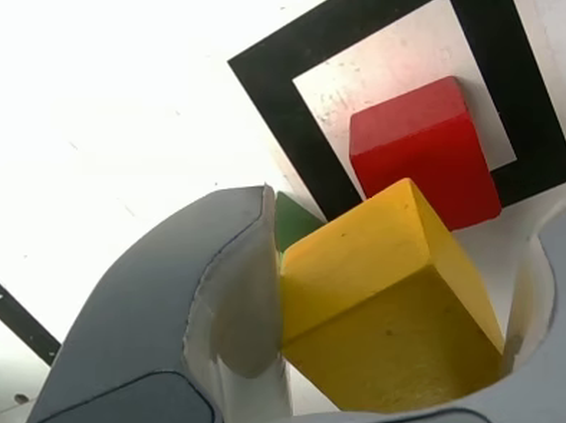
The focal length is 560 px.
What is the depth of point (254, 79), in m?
0.215
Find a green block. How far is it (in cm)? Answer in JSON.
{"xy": [298, 222], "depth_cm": 23.6}
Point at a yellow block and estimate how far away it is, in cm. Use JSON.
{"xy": [390, 323], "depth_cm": 11.3}
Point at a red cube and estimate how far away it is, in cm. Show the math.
Location: (418, 135)
Opposite edges: (364, 187), (479, 143)
Size in the image = sqrt((479 - 364)^2 + (187 - 143)^2) = 123 px
Actual size ≈ 3.9 cm
Depth = focal length * actual size / size in the image = 560 * 3.9 / 123 = 17.8 cm
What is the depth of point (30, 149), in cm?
24.5
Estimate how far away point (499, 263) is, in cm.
24.7
